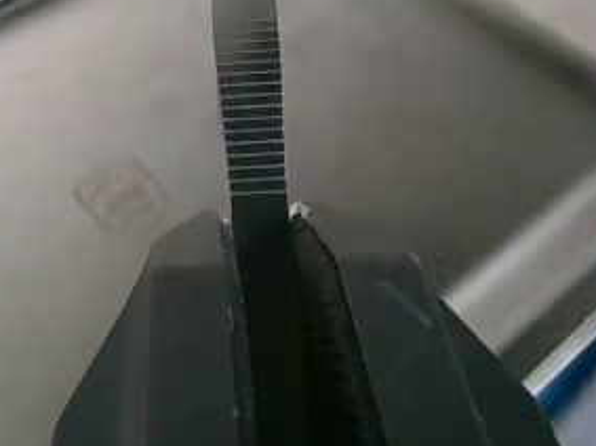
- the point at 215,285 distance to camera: 0.076m.
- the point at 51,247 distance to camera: 0.202m.
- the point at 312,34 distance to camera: 0.244m.
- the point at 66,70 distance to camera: 0.236m.
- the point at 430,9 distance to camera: 0.251m.
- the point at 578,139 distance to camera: 0.225m.
